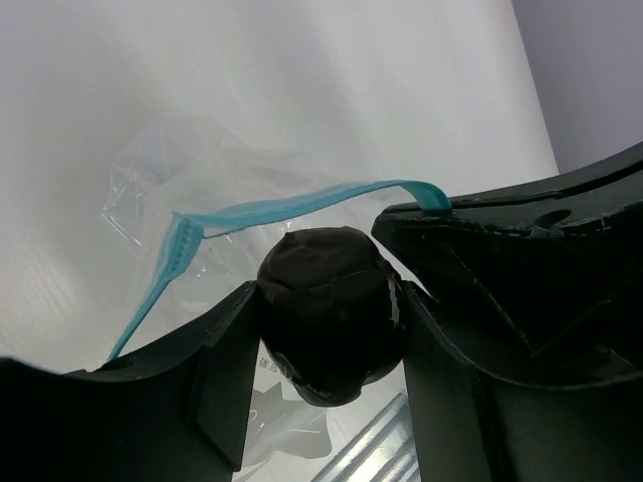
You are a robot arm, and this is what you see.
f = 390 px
Could you work out the distance between the point at (227, 81) and the bag located at (191, 176) in millimetres? Just the number. 71
Depth reading at the bag located at (191, 176) in millimetres? Just the number. 254
From the camera, how far is the blue zip strip located at (291, 206) in millimetres? Just the number. 155
Looking at this photo, what's the depth of the point at (214, 337) in millimetres? Just the number. 91
